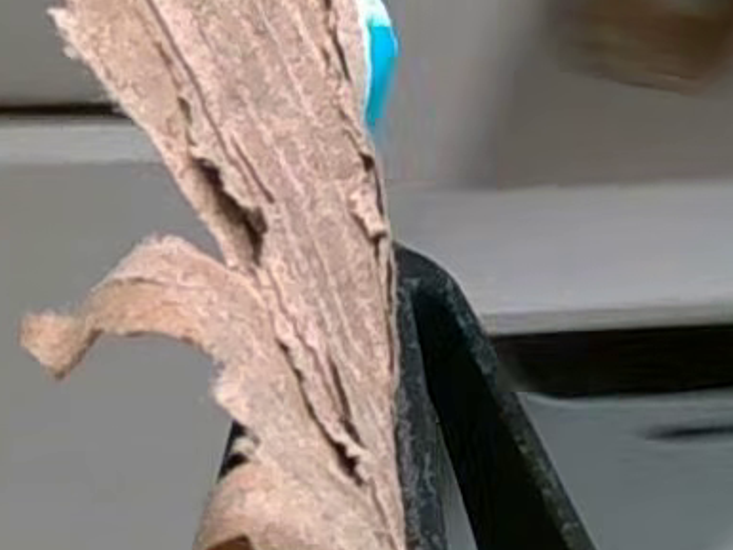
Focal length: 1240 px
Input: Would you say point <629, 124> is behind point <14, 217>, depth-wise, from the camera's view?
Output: Yes
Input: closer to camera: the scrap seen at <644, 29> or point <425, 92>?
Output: point <425, 92>
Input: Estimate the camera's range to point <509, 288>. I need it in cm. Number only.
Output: 52.1
